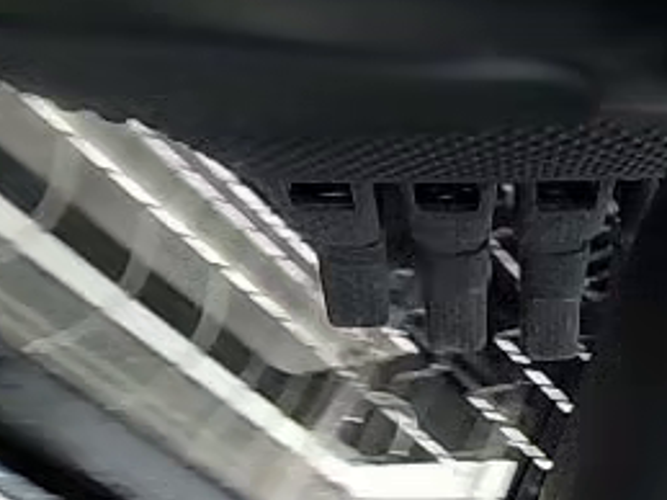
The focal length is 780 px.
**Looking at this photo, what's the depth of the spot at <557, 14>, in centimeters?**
Looks like 5.1 cm.

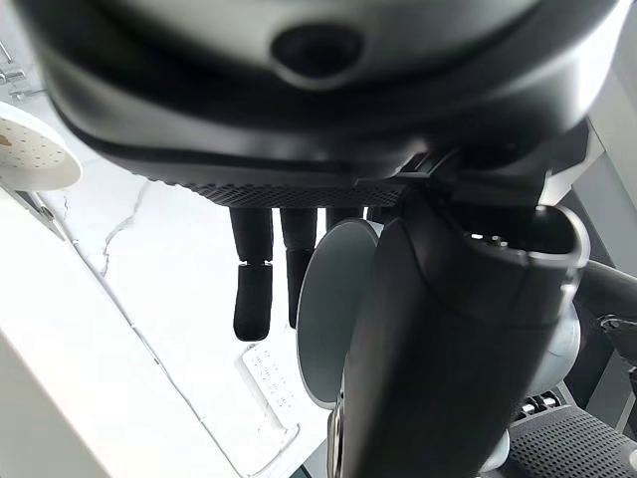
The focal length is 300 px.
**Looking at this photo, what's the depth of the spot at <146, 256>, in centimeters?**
Looks like 66.3 cm.

